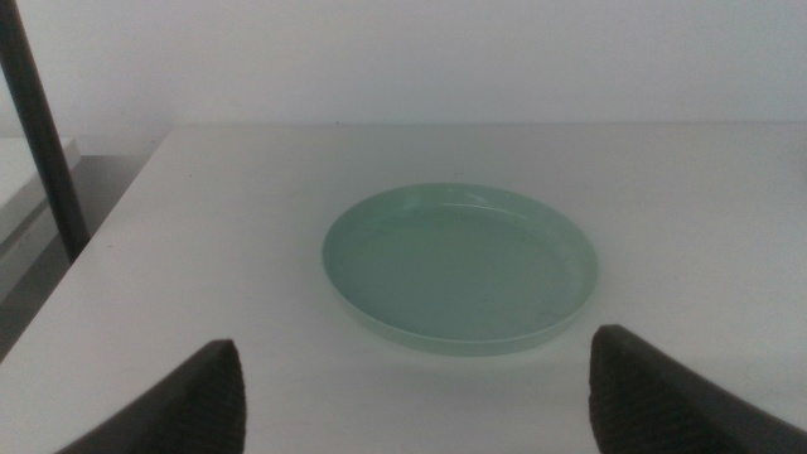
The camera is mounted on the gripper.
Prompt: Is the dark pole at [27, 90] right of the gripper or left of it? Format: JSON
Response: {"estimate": "left"}

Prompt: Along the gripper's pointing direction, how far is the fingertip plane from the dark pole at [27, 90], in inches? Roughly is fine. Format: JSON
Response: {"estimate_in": 11}

